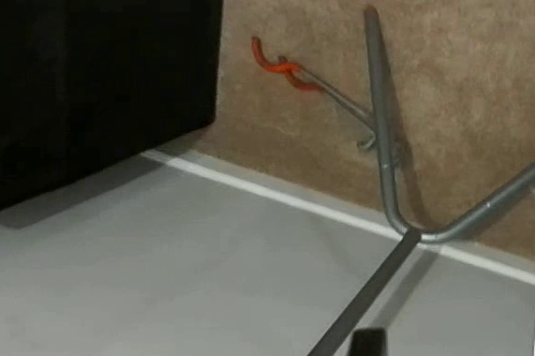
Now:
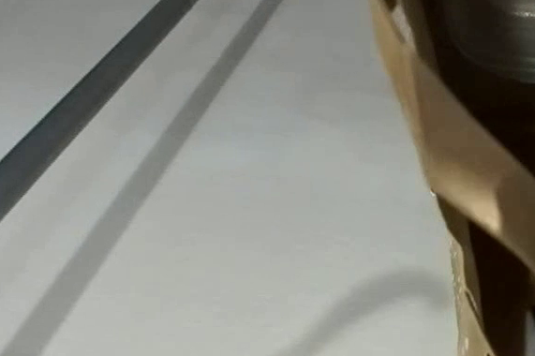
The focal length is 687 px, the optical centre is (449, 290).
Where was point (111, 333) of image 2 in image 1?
out of view
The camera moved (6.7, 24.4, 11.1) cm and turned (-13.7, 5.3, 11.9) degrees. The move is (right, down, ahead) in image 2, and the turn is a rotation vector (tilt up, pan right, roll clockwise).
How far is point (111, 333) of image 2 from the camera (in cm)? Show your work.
In image 1: out of view, so can't triangulate
Depth: about 62.1 cm
